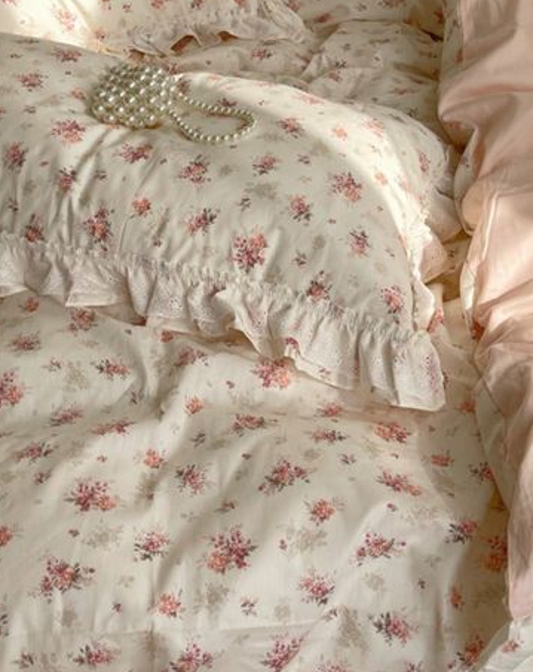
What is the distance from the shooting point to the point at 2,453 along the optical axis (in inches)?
41.6

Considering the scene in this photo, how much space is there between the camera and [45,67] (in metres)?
1.28

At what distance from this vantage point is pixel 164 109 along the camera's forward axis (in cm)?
122

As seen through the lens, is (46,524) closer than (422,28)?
Yes

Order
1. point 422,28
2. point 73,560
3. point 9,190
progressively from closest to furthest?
point 73,560
point 9,190
point 422,28

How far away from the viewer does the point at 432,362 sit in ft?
3.63

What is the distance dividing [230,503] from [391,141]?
463 mm

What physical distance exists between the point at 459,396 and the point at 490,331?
0.07m

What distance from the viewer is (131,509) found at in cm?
101

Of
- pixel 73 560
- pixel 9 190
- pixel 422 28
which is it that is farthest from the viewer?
pixel 422 28

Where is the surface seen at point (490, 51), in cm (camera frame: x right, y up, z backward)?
(27, 34, -148)

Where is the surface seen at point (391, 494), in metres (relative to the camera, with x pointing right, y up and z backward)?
(0.10, -0.13, -1.03)

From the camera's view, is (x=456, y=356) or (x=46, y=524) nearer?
(x=46, y=524)

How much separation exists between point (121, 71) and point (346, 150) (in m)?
0.26

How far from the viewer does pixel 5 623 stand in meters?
0.97

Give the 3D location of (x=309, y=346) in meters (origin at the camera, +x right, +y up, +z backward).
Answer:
(0.04, -0.01, -1.11)

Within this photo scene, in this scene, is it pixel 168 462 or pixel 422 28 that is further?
pixel 422 28

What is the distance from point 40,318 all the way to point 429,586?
442mm

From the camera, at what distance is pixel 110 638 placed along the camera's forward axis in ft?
3.23

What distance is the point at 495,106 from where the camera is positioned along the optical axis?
4.73ft

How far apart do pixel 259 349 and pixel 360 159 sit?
0.23 m

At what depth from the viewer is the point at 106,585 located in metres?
0.98

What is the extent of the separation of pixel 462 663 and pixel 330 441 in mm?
206
